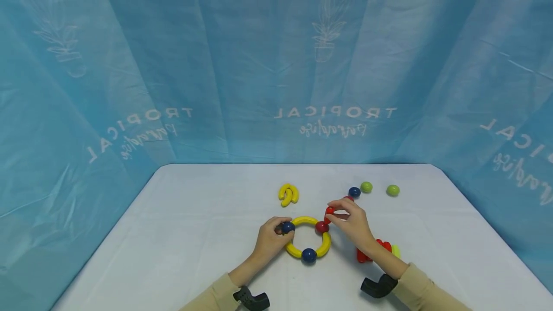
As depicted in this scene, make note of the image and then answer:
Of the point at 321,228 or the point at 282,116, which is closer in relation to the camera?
the point at 321,228

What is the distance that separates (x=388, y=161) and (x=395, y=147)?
0.082 metres

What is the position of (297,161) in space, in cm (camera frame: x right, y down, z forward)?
(6.0, 2.7, 78.5)

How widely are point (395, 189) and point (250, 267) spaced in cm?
47.4

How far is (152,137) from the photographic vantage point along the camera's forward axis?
0.675 metres

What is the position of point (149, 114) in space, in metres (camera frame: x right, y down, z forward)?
(-0.403, -0.138, 0.641)

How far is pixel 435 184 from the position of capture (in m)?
0.672

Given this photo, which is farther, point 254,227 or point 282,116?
point 282,116

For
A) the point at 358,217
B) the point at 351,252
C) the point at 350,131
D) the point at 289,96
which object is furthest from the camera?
the point at 350,131

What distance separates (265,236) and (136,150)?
49.1 cm

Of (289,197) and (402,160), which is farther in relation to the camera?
(402,160)

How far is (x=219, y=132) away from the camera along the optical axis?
69.9 cm

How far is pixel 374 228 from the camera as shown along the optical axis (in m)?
0.542

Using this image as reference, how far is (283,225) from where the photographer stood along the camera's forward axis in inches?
21.19

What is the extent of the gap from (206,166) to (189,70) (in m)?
0.371

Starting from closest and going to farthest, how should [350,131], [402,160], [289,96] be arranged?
[289,96] < [350,131] < [402,160]

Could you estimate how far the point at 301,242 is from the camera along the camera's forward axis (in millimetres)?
525

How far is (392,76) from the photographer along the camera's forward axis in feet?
1.863

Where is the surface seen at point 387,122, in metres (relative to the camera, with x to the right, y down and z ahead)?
(0.335, -0.113, 0.658)

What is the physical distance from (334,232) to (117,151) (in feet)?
2.012

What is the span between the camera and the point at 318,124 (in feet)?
2.255

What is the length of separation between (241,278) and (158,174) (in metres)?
0.517

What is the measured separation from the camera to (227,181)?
690 millimetres
